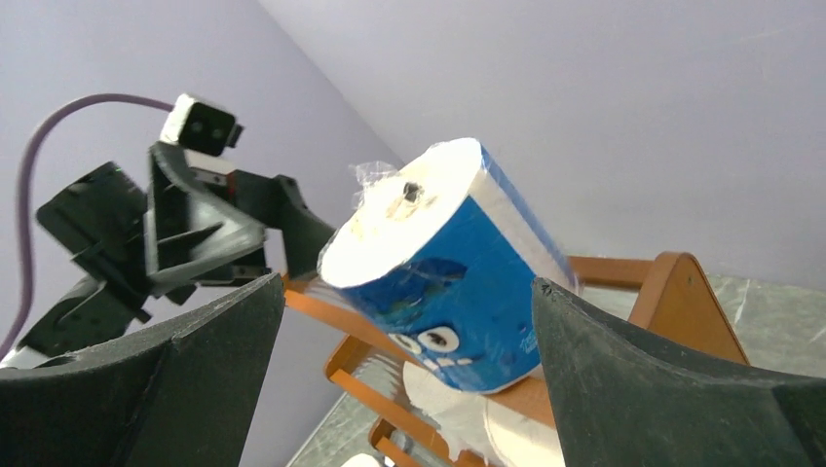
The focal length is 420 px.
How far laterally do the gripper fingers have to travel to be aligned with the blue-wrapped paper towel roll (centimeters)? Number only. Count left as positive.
-1.2
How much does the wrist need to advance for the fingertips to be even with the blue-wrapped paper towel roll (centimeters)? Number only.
2.9
